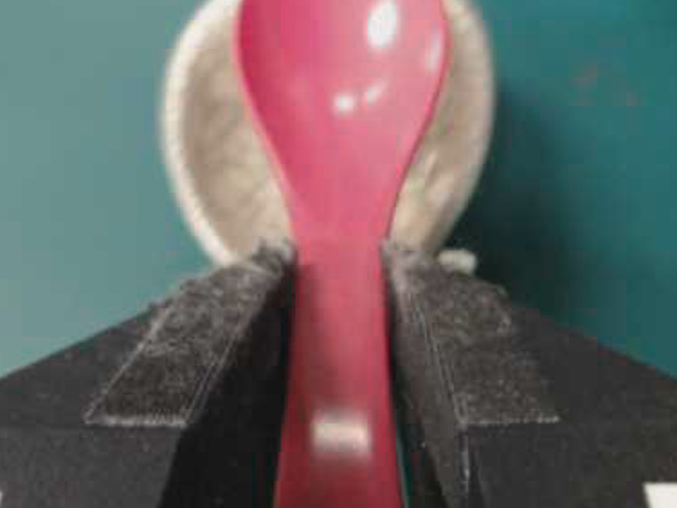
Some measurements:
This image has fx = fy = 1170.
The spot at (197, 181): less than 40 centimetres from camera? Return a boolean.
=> true
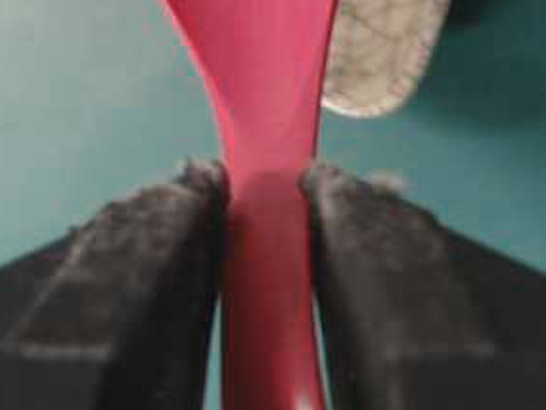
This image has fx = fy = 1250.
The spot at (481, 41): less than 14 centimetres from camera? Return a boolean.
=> false
